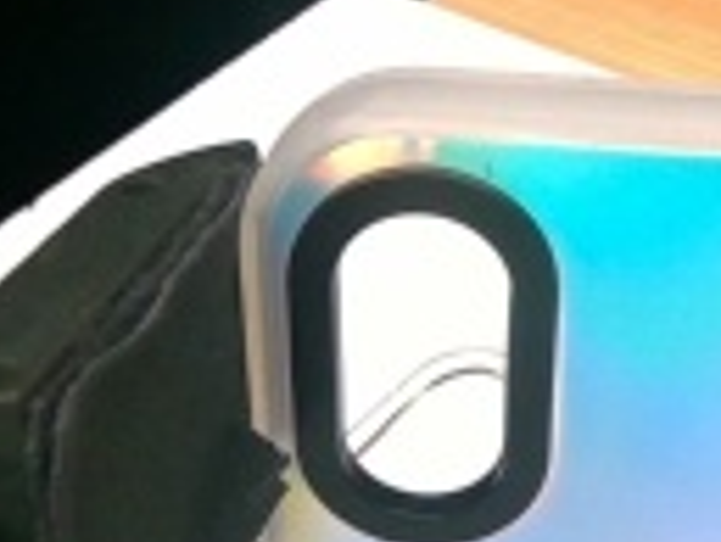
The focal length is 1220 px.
Out of the point at (x=81, y=298) and the point at (x=125, y=159), closest to the camera is the point at (x=81, y=298).
Checking the point at (x=472, y=53) against the point at (x=215, y=13), the one with less depth is the point at (x=472, y=53).
The point at (x=589, y=522) has a depth from the camera of 90 mm.
The camera sees the point at (x=58, y=444) at a depth of 70 mm.
The distance between the lens and the point at (x=148, y=421) is 79 mm.
The point at (x=472, y=53) and the point at (x=215, y=13) sit about 870 mm from each other.
